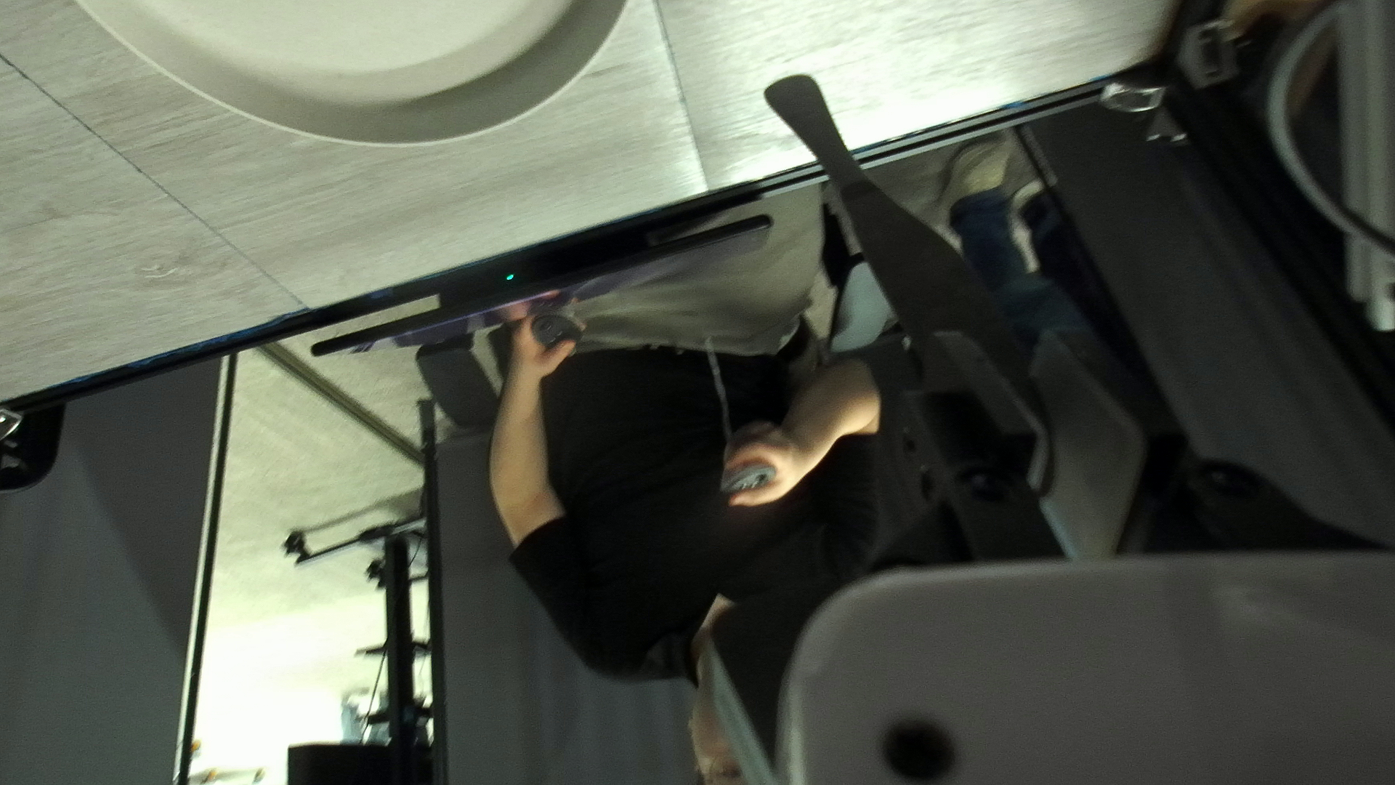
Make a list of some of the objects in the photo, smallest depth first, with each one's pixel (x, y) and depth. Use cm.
white plate: [366, 71], 41.7 cm
black metal stand: [405, 716], 283.8 cm

